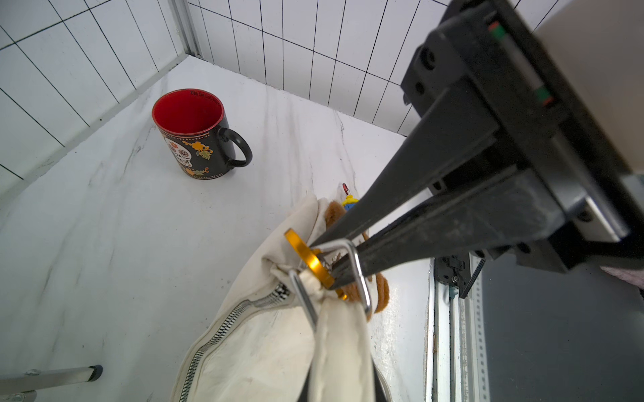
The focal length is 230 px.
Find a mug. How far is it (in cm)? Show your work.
Pixel: (189, 116)
Edge pixels: (171, 150), (226, 118)
Size in pixels = √((226 - 171)² + (150 - 118)²) = 64 px
True size ≈ 10.0 cm
Distance from the camera = focal length · true size / size in pixels = 230 · 10.0 / 64 = 35.9 cm
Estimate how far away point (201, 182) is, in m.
0.421
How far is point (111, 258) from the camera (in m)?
0.335
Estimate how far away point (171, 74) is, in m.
0.540
